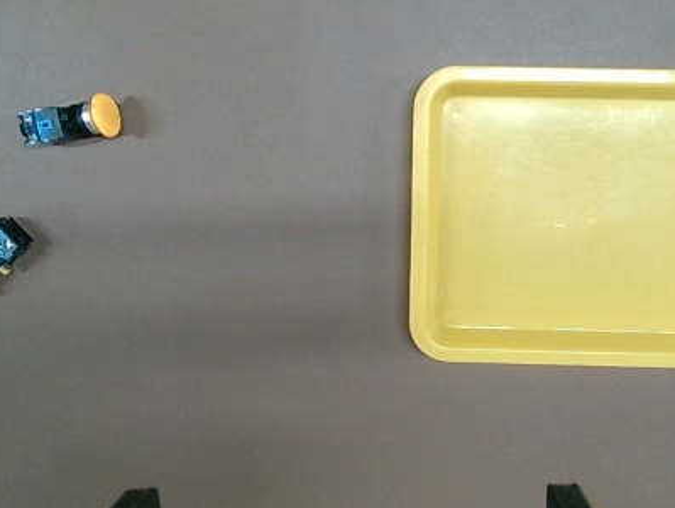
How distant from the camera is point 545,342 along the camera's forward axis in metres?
0.596

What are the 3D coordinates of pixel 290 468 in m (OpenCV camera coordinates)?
(-0.047, 0.218, 0.671)

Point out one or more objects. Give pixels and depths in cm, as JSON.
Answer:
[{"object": "yellow tray", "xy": [604, 212], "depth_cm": 58.0}]

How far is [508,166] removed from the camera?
58.4 centimetres

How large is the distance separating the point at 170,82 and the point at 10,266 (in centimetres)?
24.2

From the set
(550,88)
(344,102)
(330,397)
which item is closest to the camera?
(550,88)

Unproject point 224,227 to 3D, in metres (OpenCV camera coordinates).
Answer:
(-0.105, -0.025, 0.631)

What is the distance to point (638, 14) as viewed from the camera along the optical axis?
0.545 m

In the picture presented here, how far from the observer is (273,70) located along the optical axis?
1.959 ft

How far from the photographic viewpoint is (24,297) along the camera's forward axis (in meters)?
0.672

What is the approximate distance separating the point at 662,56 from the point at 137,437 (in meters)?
0.621

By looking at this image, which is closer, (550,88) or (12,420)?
(550,88)

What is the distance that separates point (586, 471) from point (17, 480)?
588mm

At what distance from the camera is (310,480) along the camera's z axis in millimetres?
670

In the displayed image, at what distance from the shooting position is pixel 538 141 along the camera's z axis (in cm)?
57.7

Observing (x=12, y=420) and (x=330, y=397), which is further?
(x=12, y=420)

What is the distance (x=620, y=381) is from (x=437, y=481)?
20.7 cm

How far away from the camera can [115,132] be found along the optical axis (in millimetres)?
606
